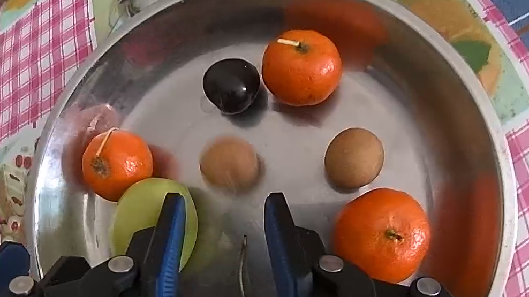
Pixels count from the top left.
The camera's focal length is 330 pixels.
> Swiping on a touchscreen showing this image from the dark cherry located at (230, 82) straight over to the green apple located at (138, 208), would the swipe go left or right? Answer in JSON.
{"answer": "left"}
> Counting objects from the left edge of the photo, would the small brown fruit located at (355, 152) be counted before the dark cherry located at (230, 82)? Answer in JSON.
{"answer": "no"}
> Splitting the photo down the middle, which half would be wrong to throw away if the green apple is needed, right or left? Answer in JSON.
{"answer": "left"}
> Does a leftward nudge carry the steel bowl located at (406, 87) toward the centre or away from the centre of the image? Answer in JSON.
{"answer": "toward the centre"}
